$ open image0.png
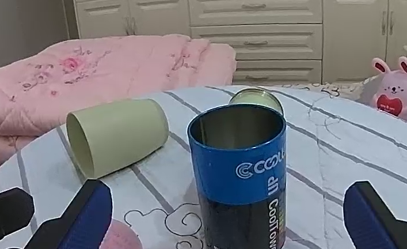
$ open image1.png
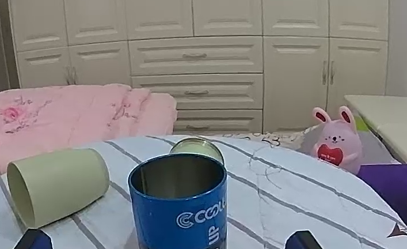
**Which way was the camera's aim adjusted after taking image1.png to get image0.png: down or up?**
down

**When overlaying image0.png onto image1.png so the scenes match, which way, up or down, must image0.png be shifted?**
down

